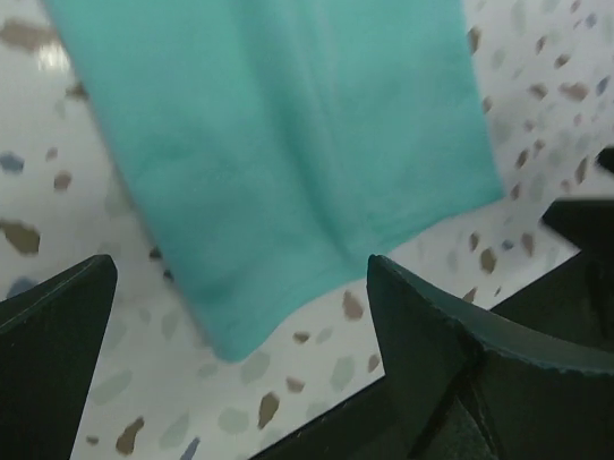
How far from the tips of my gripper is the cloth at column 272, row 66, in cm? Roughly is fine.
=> 11 cm
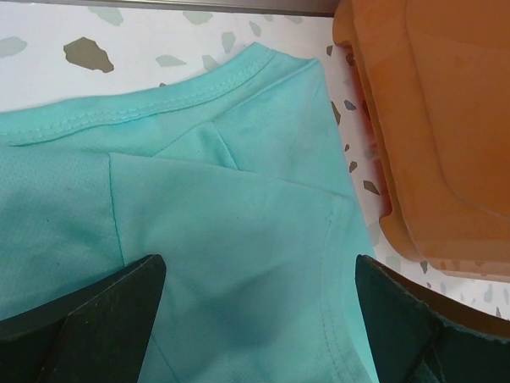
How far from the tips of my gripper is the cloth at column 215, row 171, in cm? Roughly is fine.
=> 5 cm
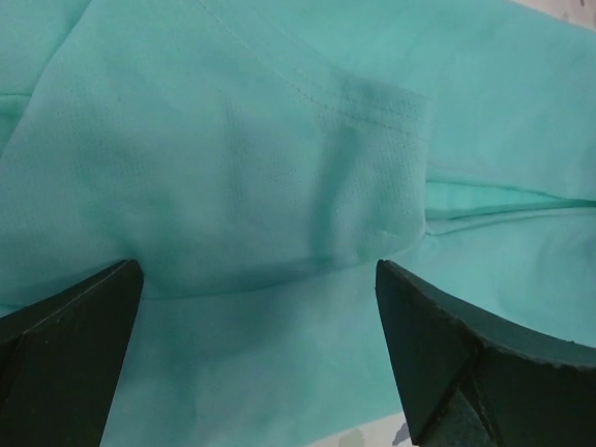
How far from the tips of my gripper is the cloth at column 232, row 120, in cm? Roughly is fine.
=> 6 cm
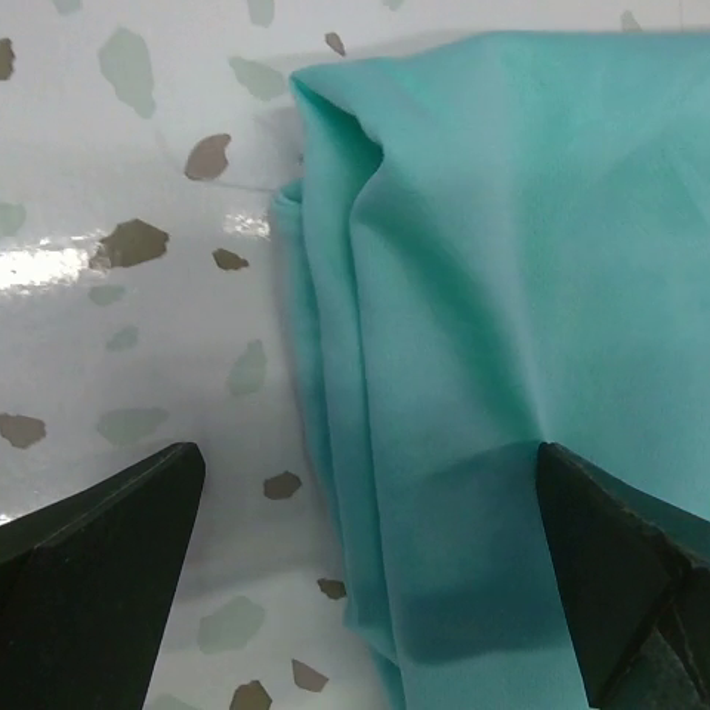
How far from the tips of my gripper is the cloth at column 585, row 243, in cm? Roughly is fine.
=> 8 cm
